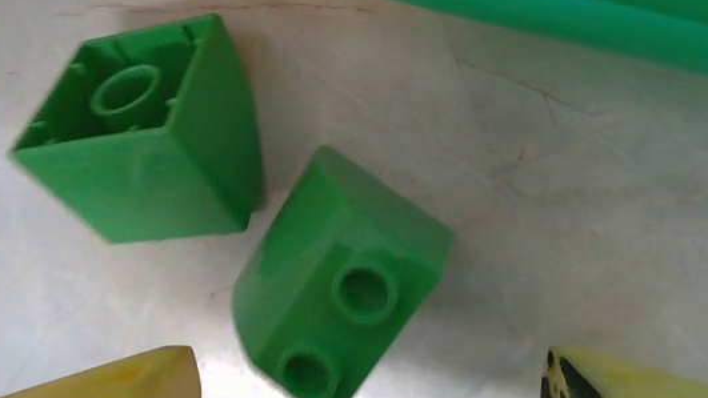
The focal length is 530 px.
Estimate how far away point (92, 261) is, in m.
0.12
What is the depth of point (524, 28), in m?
0.07
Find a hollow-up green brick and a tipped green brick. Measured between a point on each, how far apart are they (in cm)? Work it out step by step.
Hollow-up green brick: at (142, 143), depth ≈ 8.5 cm
Tipped green brick: at (342, 282), depth ≈ 7.5 cm
Gap across the image ≈ 3.9 cm
Depth gap = 8.5 - 7.5 = 1.0 cm
Total distance = sqrt(gap across the image^2 + depth gap^2) = sqrt(3.9^2 + 1.0^2) = 4.0 cm
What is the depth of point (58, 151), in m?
0.09
